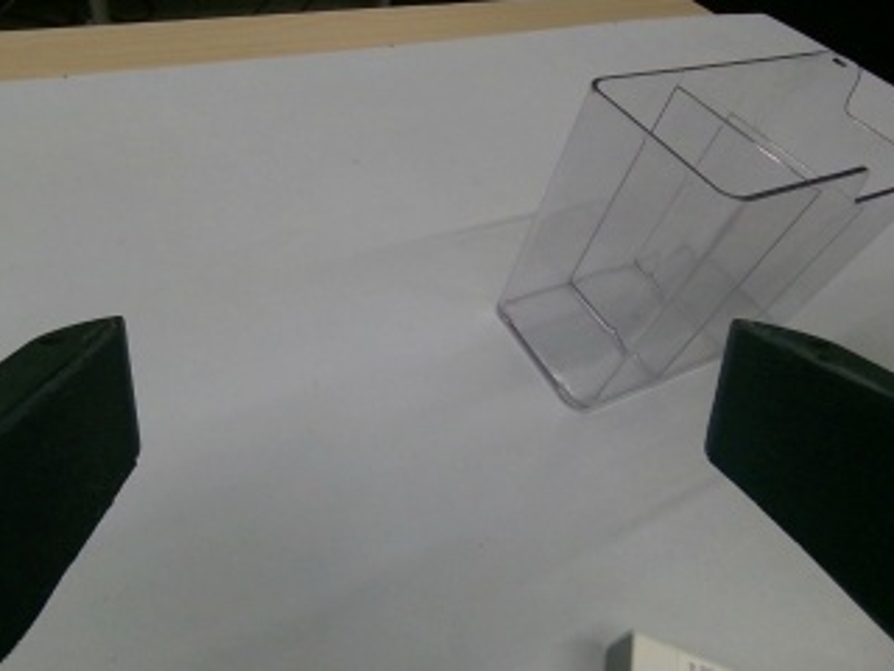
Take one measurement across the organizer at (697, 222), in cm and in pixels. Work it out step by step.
Physical span ≈ 16.3 cm
Edges: (517, 337), (855, 70)
Apparent span = √((855 − 517)² + (337 − 70)²) = 431 px
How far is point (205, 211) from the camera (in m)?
0.271
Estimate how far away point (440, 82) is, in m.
0.377
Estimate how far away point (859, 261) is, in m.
0.328
